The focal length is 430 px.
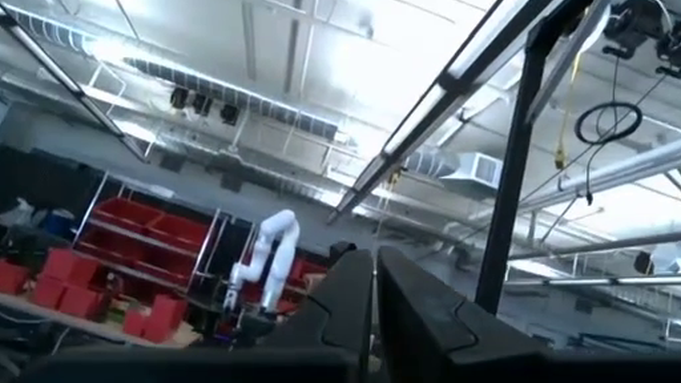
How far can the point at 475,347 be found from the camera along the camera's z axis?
59 millimetres

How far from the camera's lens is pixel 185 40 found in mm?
3715

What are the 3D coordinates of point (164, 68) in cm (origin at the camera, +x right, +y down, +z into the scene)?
(-160.9, -112.3, 392.5)

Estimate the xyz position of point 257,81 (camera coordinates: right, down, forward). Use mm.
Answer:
(-763, -1006, 3955)

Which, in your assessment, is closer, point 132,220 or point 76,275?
point 76,275

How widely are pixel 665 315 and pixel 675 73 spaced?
3.543 metres

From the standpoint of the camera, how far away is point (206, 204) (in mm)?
4721

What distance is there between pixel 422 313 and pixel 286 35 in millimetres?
3446

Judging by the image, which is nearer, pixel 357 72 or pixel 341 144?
pixel 357 72

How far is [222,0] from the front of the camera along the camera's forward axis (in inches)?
123.73

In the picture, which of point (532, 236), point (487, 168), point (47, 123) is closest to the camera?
point (487, 168)

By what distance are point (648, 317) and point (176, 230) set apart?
527.5 cm

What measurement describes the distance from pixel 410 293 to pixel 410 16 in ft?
9.618

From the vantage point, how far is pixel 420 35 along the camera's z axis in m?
2.847

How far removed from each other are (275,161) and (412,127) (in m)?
2.068

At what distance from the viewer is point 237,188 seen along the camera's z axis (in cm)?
485.7

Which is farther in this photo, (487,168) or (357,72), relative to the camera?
(487,168)

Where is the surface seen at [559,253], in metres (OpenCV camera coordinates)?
(2.275, 0.644, 4.446)

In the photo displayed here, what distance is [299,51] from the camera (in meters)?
3.391

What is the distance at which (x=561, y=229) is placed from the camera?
439.4 centimetres

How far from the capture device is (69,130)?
15.808 ft

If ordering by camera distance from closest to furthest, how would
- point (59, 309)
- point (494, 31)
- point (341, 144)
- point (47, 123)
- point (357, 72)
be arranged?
point (494, 31) < point (59, 309) < point (357, 72) < point (341, 144) < point (47, 123)

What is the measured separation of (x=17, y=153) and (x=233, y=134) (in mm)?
2356
